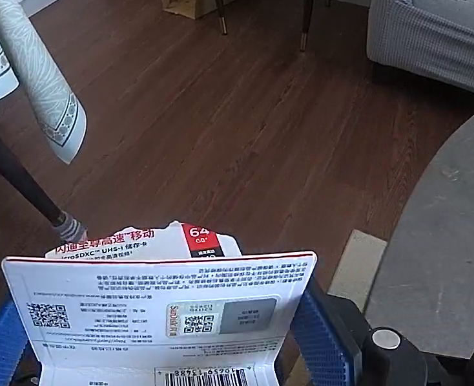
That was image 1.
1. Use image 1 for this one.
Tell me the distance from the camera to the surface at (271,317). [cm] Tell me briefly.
Around 10.2 cm.
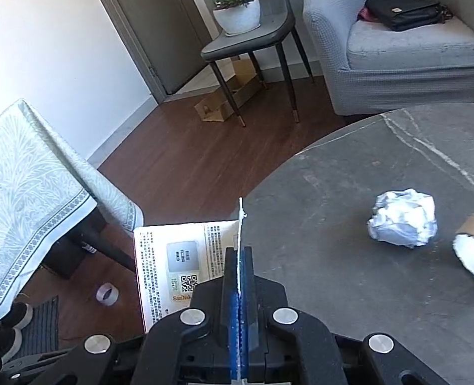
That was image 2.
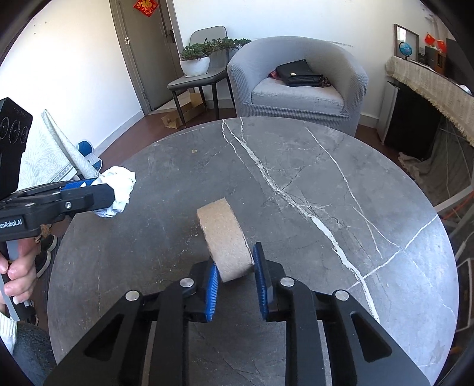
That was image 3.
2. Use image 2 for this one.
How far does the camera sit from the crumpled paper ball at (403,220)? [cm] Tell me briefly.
It's about 19.1 cm away.
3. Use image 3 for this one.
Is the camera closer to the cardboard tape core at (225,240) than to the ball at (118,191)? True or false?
True.
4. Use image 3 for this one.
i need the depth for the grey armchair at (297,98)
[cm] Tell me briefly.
Roughly 75.0 cm from the viewpoint.
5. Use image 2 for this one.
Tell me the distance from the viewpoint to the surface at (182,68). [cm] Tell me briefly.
The camera is 248.2 cm from the surface at (182,68).
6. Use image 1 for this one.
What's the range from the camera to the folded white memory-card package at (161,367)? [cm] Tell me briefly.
Somewhere near 10.7 cm.
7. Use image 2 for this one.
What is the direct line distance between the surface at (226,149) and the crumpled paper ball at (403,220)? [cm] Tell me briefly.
I get 128.6 cm.
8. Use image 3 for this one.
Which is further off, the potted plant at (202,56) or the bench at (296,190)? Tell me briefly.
The potted plant.
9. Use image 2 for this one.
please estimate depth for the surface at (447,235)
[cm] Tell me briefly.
About 20.0 cm.
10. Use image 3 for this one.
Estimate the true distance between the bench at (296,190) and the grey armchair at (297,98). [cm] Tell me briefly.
Approximately 79.9 cm.
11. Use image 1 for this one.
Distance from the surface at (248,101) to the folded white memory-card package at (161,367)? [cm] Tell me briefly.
~101.1 cm
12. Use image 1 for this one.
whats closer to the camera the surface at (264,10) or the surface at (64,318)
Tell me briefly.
The surface at (64,318), it seems.
